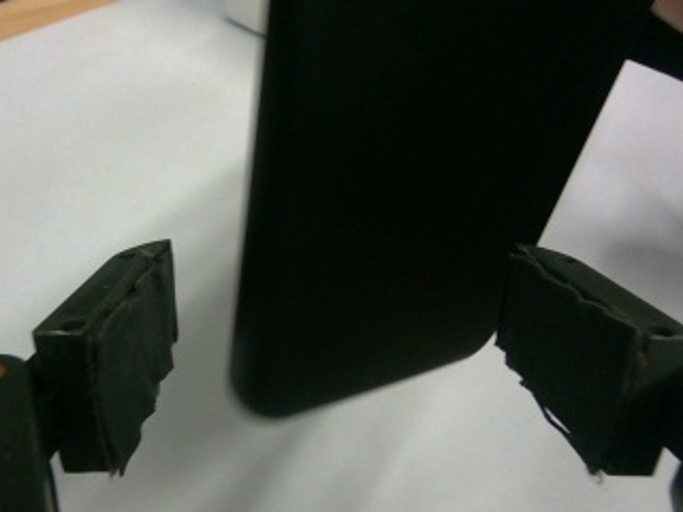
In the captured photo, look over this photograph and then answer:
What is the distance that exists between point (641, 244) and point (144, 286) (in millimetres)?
315

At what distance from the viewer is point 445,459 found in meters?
0.197

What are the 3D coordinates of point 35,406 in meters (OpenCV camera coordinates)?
(-0.038, 0.019, 0.054)

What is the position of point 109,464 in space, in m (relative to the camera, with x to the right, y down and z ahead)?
(-0.035, 0.032, 0.067)

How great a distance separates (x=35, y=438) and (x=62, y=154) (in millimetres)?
267

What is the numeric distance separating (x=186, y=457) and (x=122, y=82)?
0.872 feet

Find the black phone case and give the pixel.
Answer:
(410, 193)

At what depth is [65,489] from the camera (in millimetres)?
160

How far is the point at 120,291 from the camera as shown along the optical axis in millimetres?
72

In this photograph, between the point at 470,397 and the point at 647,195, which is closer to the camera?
the point at 470,397

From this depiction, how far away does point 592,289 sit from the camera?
8.3 cm

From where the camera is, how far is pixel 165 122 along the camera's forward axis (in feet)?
0.973

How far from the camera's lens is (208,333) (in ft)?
0.689

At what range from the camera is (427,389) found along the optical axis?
215mm

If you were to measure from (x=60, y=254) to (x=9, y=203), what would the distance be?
0.160 feet

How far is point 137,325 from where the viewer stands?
2.91 inches

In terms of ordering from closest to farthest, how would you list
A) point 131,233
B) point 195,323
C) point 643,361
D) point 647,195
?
point 643,361 → point 195,323 → point 131,233 → point 647,195

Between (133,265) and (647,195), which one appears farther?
(647,195)
